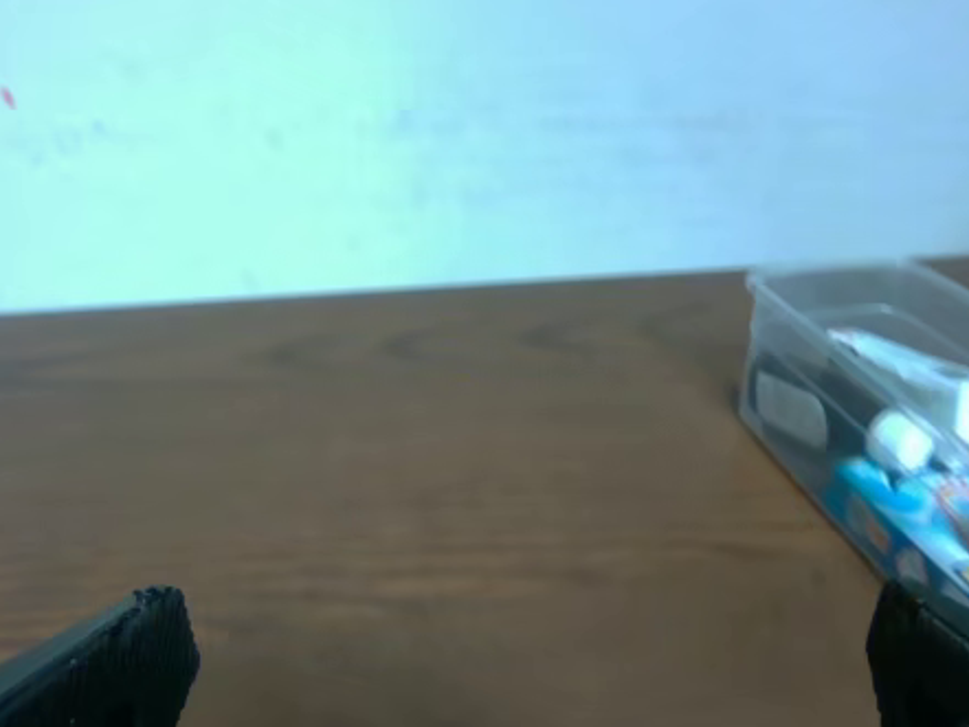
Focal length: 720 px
[request] Is the container seen at column 945, row 477 right of the gripper or left of it?
A) right
B) left
[reply] A
[request] How far forward until the jaws are level with the container seen at column 945, row 477?
A) 0.36 metres
B) 0.23 metres
[reply] B
